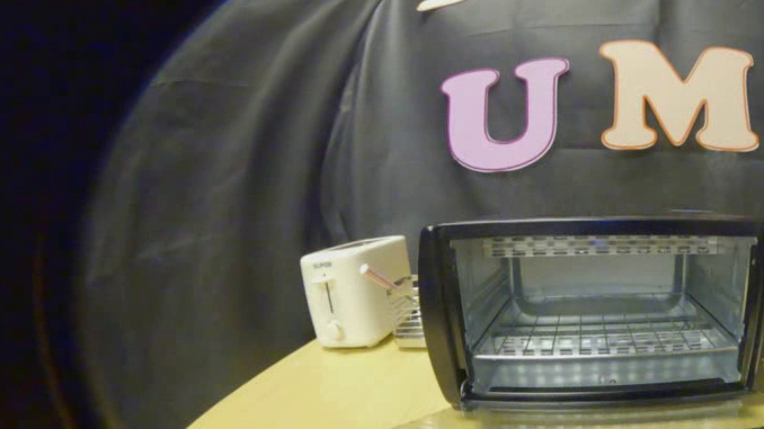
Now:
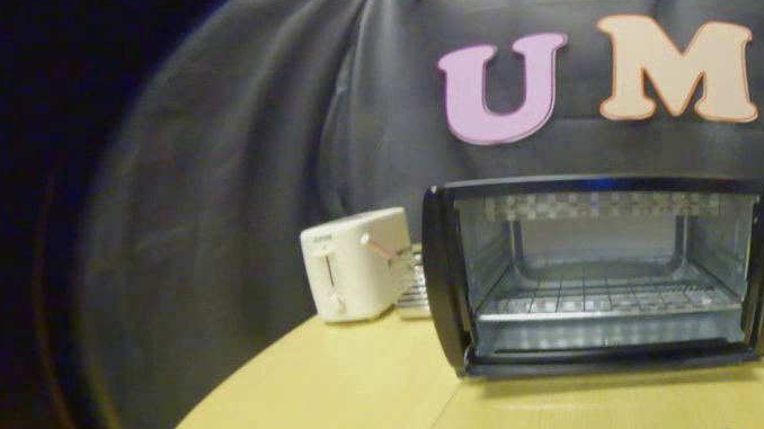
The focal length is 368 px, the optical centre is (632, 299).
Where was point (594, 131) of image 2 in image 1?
[595, 161]
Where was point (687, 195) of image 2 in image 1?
[685, 237]
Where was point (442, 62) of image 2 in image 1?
[445, 85]
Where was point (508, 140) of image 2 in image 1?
[510, 168]
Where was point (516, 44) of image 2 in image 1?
[519, 69]
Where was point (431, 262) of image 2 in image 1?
[427, 300]
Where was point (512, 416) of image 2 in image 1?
out of view
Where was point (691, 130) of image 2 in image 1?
[692, 160]
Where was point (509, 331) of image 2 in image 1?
[506, 368]
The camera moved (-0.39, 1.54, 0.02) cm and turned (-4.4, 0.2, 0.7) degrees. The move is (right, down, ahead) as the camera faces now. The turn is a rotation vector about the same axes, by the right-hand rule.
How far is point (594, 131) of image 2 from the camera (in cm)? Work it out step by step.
Match in image 1: (595, 161)
Lens distortion: too large to triangulate
Depth by eye ≈ 67.2 cm
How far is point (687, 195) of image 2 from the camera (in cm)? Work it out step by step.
Match in image 1: (685, 237)
Lens distortion: too large to triangulate
Depth by eye ≈ 28.6 cm
